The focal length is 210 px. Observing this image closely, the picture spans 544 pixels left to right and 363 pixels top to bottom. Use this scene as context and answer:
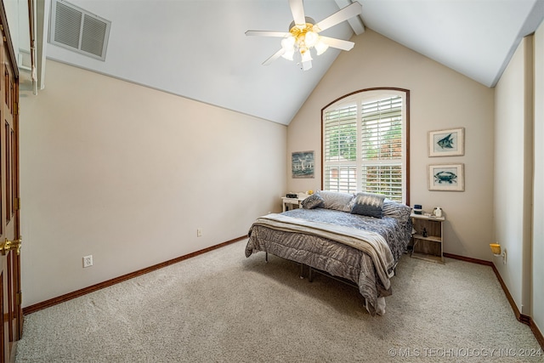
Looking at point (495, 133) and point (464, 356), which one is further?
point (495, 133)

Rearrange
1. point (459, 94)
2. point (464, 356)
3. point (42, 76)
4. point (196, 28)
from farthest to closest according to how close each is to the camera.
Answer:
point (459, 94) → point (196, 28) → point (42, 76) → point (464, 356)

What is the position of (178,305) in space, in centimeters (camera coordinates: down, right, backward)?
(120, -91, -204)

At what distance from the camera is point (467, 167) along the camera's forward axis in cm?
293

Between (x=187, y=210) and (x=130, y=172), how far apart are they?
0.92m

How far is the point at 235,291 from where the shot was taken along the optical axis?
2.27 m

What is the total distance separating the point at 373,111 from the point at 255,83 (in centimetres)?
211

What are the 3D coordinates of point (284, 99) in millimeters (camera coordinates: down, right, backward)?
(-1637, 247, -4234)

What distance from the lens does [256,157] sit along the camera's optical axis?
4.25 metres

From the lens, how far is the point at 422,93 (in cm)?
324

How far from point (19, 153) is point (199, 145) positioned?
183 cm

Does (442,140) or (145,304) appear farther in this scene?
(442,140)

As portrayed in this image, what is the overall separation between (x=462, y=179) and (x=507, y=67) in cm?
141

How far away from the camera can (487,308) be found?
1.94 m

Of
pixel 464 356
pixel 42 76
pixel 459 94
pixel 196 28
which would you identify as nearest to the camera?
pixel 464 356

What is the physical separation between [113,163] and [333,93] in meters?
3.83

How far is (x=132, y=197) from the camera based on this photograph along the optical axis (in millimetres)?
2607

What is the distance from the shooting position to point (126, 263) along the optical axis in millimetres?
2557

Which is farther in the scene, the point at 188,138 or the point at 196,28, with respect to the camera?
the point at 188,138

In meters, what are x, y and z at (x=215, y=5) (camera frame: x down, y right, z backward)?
(-1.97, -0.63, -2.37)

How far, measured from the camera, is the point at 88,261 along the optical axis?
2281 mm

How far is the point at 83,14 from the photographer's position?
6.41 feet

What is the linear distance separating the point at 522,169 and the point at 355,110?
2.51 meters
